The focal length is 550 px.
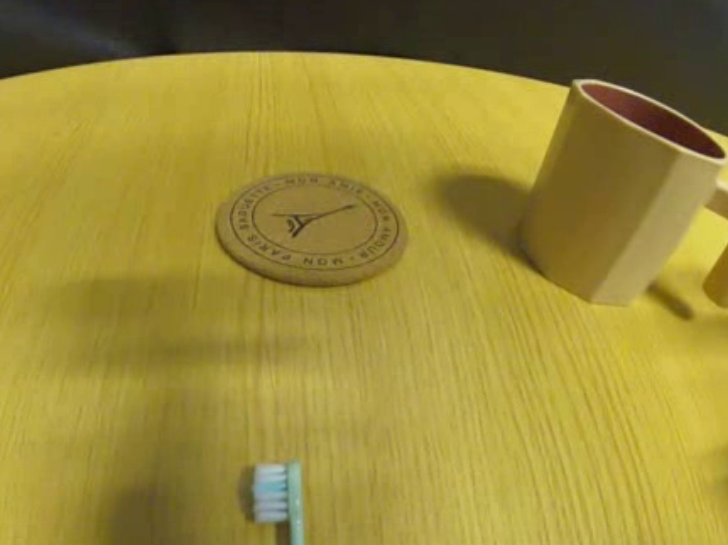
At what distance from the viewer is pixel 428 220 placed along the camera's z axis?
11.86 inches

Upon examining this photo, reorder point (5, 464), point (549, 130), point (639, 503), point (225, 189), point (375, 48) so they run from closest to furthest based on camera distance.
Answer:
1. point (5, 464)
2. point (639, 503)
3. point (225, 189)
4. point (549, 130)
5. point (375, 48)

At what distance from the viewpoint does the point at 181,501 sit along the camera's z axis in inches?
5.91

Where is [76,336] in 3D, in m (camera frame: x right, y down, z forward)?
(-0.116, 0.025, 0.196)

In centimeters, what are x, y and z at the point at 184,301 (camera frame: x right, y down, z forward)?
(-7.6, 1.2, 22.2)

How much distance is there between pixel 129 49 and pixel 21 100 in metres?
0.120

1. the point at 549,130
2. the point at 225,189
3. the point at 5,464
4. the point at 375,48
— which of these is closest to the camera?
the point at 5,464

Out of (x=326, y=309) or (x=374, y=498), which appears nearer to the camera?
(x=374, y=498)

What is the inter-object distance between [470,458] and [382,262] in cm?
11.5

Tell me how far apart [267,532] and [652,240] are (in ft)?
0.732

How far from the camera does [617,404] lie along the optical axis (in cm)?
22.3

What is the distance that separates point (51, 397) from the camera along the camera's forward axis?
0.172 metres

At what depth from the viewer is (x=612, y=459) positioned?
0.200 meters

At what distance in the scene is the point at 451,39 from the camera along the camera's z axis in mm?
494

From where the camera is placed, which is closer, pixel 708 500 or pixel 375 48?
pixel 708 500

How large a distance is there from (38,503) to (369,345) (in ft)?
0.481

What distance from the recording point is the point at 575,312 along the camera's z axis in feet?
0.863

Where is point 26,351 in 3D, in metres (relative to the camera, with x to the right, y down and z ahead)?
(-0.135, 0.030, 0.186)

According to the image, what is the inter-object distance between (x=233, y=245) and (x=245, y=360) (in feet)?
0.247

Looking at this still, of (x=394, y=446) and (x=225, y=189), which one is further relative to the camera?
(x=225, y=189)

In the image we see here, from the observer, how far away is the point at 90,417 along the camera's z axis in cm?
16.8

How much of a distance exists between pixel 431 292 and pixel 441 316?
1.6 cm

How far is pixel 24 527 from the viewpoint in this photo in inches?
5.10
